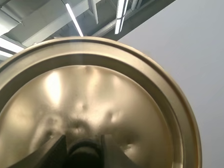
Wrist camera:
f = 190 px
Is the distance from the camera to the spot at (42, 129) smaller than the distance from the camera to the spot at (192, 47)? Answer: yes
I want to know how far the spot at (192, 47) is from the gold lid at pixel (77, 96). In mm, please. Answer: 331 millimeters
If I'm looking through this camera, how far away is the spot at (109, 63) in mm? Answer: 142 millimeters
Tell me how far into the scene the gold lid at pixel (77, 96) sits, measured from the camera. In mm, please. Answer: 140 millimeters
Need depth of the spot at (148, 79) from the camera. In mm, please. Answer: 140 millimeters
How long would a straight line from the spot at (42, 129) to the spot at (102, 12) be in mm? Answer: 3483 millimeters
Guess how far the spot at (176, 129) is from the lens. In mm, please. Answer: 140 millimeters
